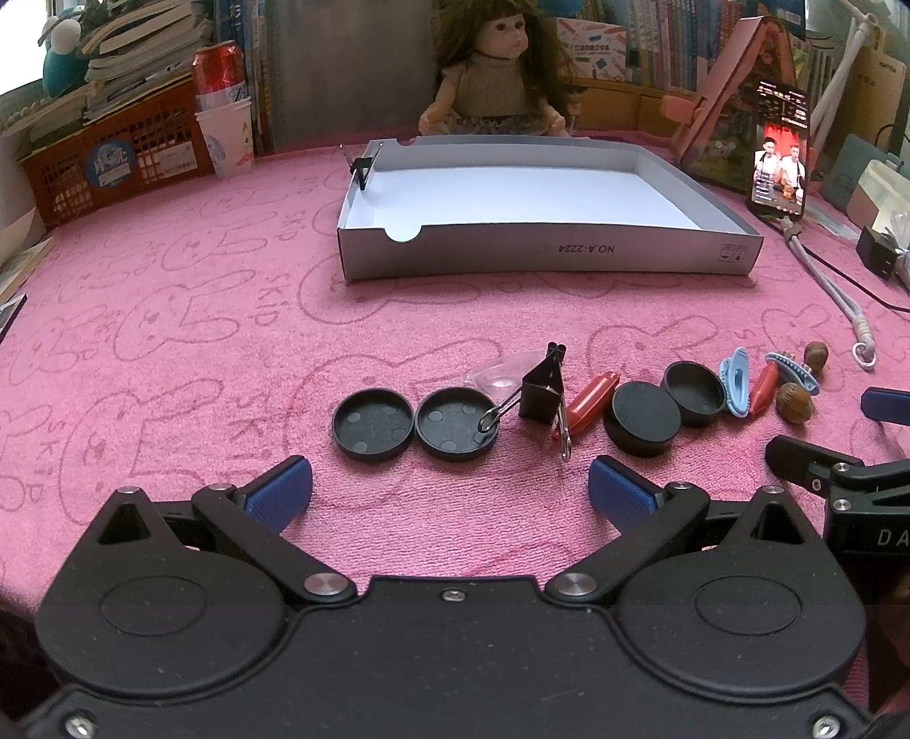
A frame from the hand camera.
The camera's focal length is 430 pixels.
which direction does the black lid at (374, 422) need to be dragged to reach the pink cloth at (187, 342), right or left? Left.
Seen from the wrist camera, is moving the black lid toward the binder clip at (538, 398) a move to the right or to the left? Right.
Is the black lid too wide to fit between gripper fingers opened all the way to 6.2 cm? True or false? False.
